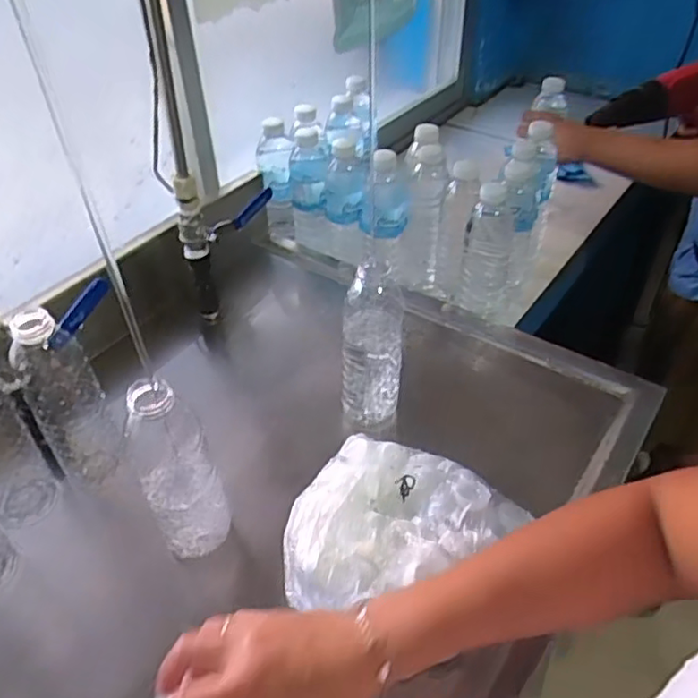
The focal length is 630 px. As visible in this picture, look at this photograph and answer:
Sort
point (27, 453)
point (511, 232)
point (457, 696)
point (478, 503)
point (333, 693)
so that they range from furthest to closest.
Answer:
point (511, 232), point (27, 453), point (478, 503), point (457, 696), point (333, 693)

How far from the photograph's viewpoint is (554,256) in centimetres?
98.0

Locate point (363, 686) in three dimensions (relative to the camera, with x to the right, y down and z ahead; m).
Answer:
(0.009, 0.203, 0.372)

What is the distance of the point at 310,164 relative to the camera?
2.941ft

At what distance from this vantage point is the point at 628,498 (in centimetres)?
41.7

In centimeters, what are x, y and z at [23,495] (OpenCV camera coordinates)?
(-31.9, 14.4, 62.4)

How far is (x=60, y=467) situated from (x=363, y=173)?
0.522 meters

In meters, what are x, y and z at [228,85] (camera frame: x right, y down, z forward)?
(-0.181, -0.398, 0.967)

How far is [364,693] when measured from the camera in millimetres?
372

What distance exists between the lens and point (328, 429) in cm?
73.0

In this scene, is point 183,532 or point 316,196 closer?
point 183,532

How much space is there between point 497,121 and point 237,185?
0.693m

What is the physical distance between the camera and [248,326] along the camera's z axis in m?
0.888

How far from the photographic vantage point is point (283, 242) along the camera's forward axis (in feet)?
3.109

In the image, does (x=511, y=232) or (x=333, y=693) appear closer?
(x=333, y=693)

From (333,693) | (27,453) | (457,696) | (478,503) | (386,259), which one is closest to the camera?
(333,693)

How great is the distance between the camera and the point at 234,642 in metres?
0.391

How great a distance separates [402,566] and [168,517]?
0.647ft

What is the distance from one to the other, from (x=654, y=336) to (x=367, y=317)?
70.0 centimetres

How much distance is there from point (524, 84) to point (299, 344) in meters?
0.985

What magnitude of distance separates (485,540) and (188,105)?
0.653m

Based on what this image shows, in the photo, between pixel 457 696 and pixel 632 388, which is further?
pixel 632 388

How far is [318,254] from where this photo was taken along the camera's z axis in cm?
93.3
